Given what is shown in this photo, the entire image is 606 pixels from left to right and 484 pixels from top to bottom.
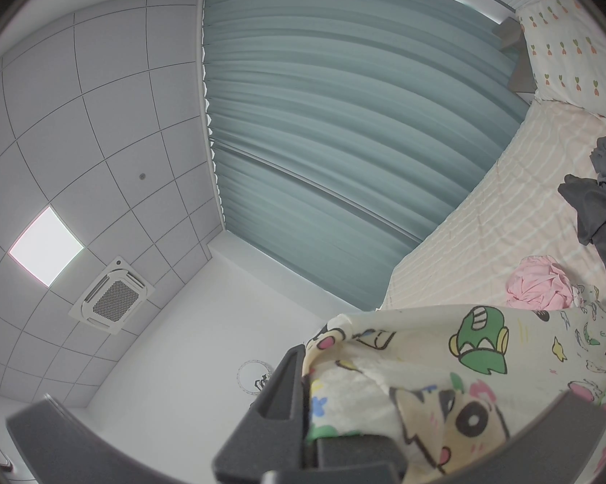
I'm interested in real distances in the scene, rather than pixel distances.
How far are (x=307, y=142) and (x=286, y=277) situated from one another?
6.683 feet

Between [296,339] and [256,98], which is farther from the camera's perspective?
[296,339]

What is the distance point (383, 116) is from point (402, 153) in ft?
0.938

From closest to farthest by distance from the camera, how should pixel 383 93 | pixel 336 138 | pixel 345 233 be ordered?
1. pixel 383 93
2. pixel 336 138
3. pixel 345 233

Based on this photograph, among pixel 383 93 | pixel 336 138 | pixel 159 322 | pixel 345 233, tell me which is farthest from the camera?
pixel 159 322

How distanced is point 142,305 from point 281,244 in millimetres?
2316

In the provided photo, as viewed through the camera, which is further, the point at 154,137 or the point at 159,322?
the point at 159,322

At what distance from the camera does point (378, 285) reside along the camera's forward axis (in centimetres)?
216.8

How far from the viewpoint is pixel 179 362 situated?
7.062ft

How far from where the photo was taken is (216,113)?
1.703 m

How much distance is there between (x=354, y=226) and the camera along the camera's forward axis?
1801mm

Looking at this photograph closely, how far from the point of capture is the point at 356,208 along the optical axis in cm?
165.9

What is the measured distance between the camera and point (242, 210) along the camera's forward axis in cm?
265.8

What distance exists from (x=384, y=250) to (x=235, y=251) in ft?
7.739

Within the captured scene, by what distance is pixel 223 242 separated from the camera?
3154mm

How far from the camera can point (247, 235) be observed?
3085mm

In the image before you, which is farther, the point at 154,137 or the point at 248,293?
the point at 248,293

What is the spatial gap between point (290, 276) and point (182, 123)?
251.9 cm

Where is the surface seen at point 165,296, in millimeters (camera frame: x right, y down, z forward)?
(-2273, 887, 2581)

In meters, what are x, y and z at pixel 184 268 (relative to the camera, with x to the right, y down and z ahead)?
(-1.968, 0.428, 2.756)

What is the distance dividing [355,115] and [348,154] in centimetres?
30.7

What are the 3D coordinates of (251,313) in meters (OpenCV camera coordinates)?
(-0.826, 1.138, 2.789)

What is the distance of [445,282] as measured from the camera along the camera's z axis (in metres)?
0.751
